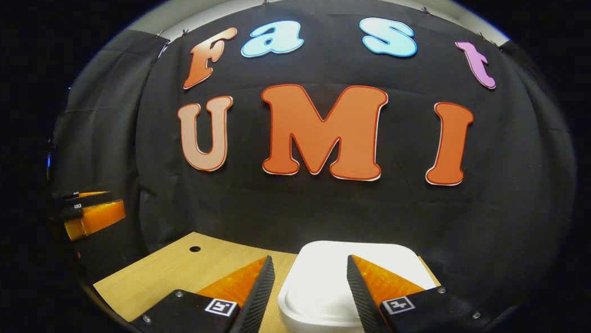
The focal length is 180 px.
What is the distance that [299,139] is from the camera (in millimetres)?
489

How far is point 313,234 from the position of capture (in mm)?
541

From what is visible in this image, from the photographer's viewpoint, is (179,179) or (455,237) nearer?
(455,237)

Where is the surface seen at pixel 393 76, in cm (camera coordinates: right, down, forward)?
(25.4, -29.0, 39.5)

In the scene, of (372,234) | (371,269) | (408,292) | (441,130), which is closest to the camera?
(408,292)

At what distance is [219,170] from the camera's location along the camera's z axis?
0.58 meters

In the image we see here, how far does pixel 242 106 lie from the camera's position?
0.52 m

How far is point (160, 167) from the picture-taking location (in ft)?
1.90

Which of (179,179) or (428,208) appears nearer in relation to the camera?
(428,208)

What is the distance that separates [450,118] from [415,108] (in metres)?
0.12

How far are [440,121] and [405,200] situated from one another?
0.924ft

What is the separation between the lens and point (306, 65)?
445 millimetres

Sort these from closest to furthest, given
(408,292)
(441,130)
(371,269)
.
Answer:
(408,292) → (371,269) → (441,130)

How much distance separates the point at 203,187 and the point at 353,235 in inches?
21.71

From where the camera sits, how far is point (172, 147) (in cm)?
60.0

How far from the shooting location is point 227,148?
1.825 ft

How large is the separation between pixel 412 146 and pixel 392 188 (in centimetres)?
14.3

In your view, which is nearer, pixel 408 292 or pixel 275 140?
pixel 408 292

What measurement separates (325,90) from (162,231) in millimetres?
814

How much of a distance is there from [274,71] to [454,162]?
0.60 metres

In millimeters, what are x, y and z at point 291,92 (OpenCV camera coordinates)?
(-13, -230, 469)

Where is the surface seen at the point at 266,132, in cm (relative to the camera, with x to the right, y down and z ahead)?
(-8.2, -11.1, 51.3)

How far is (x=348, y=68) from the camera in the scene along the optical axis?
1.379 feet
